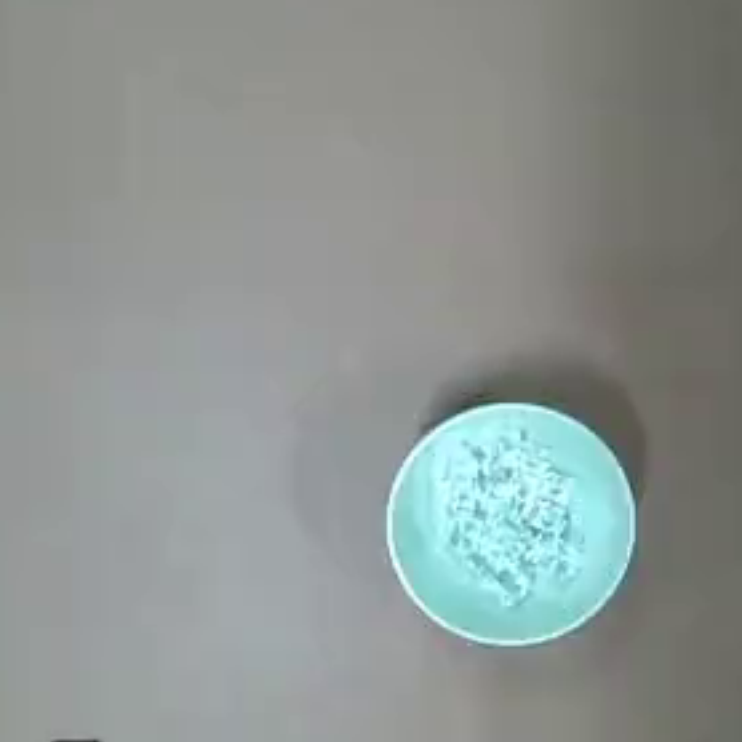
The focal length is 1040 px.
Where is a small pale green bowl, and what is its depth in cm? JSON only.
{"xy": [447, 593], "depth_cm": 59.0}
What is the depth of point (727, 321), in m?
0.60
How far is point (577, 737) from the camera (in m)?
0.63
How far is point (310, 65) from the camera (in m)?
0.58
